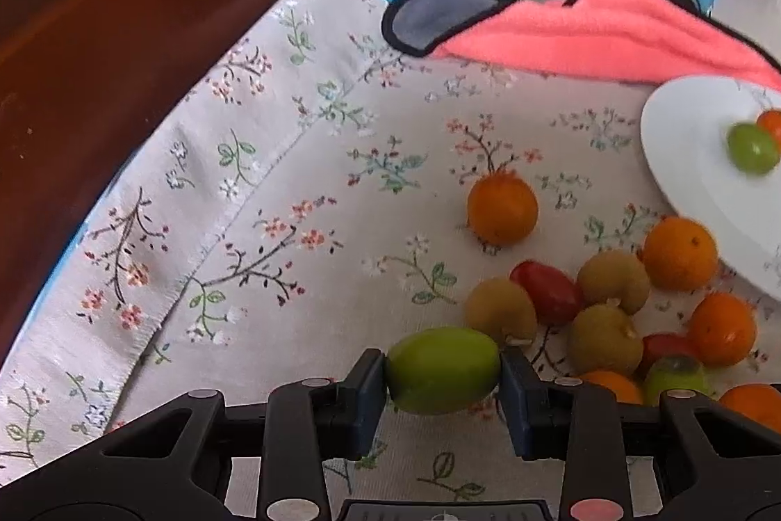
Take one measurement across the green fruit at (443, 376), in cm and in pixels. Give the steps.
Real span ≈ 2.5 cm
Endpoints: (437, 327), (448, 412)
Span in the image = sqrt((448 - 437)^2 + (412 - 327)^2) = 86 px
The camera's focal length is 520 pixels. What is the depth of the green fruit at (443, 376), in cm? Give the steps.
Distance from the camera = focal length * real span / span in the image = 520 * 2.5 / 86 = 15.1 cm
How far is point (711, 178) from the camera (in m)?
0.264
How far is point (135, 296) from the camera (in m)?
0.183
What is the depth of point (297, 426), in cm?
8.4
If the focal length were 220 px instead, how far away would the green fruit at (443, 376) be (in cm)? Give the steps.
Distance from the camera = focal length * real span / span in the image = 220 * 2.5 / 86 = 6.4 cm
